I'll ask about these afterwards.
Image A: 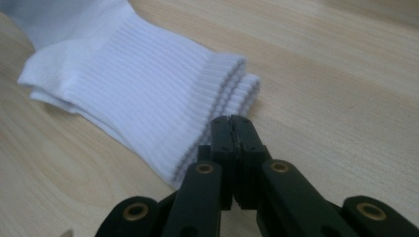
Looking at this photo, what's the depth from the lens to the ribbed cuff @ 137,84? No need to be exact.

13cm

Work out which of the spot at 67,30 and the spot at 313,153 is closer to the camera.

the spot at 313,153

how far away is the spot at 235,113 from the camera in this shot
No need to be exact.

9cm

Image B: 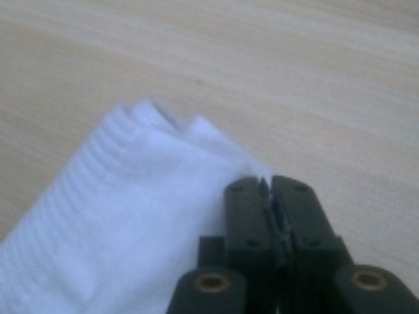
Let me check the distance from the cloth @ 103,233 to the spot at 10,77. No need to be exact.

14cm

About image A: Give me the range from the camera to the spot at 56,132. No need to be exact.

14cm

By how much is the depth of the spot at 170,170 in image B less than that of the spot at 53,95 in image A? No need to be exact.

5cm

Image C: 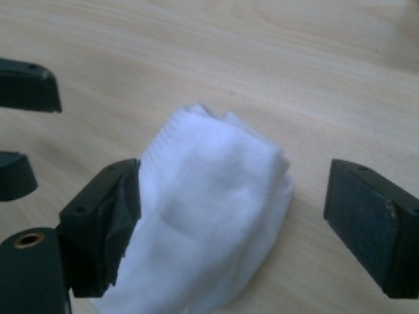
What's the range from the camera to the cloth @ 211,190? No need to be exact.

11cm

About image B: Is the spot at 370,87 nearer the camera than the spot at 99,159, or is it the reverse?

the spot at 99,159

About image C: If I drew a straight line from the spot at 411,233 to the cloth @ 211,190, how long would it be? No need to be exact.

6cm

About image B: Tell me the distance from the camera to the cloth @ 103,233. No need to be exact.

9cm

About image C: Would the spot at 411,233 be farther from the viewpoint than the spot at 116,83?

no

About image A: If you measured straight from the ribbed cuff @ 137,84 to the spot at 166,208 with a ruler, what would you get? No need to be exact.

9cm

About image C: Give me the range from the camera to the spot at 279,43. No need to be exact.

17cm

